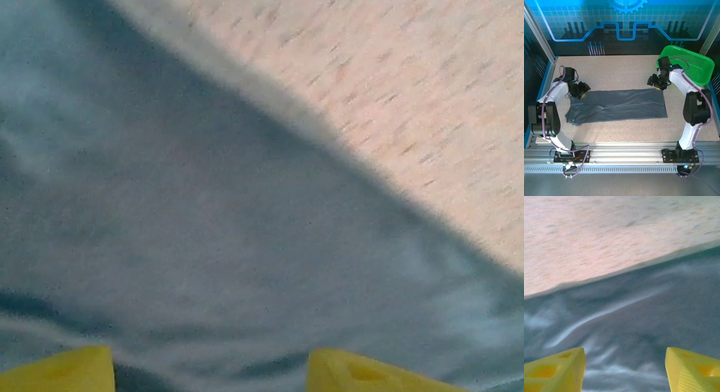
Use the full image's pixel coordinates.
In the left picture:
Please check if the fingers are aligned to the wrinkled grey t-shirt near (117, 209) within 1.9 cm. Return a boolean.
false
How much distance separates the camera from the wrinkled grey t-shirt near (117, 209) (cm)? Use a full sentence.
Relative to the camera, the wrinkled grey t-shirt near (117, 209) sits at a depth of 16.3 cm.
